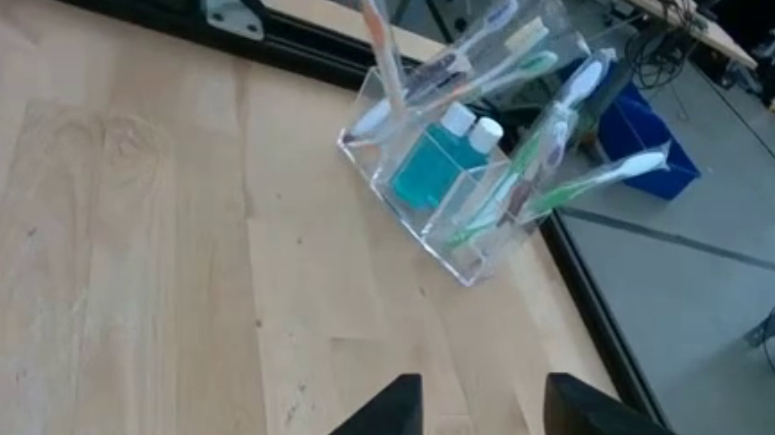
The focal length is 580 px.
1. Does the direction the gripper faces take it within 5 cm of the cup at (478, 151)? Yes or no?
yes
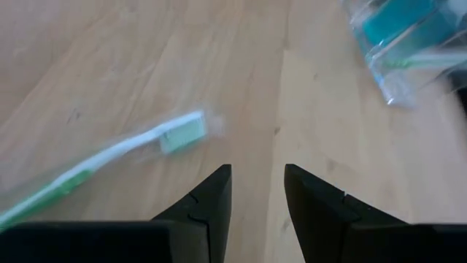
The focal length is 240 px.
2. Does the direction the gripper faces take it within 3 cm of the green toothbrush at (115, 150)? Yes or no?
no
